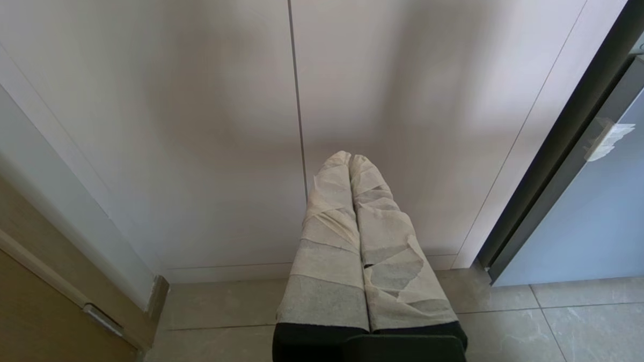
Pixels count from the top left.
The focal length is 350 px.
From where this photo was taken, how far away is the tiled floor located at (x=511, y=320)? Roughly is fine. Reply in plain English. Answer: 107 centimeters from the camera.
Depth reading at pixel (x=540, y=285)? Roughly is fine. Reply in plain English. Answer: 114 centimeters or so.
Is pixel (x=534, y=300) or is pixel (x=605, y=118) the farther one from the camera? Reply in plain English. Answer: Pixel (x=534, y=300) is the more distant one.
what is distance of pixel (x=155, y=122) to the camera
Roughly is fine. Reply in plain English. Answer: Roughly 65 centimeters from the viewpoint.
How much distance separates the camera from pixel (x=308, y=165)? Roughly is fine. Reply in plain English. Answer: It's roughly 77 centimeters from the lens.
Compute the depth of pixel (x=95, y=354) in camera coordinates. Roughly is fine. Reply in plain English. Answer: Estimated at 78 centimeters.
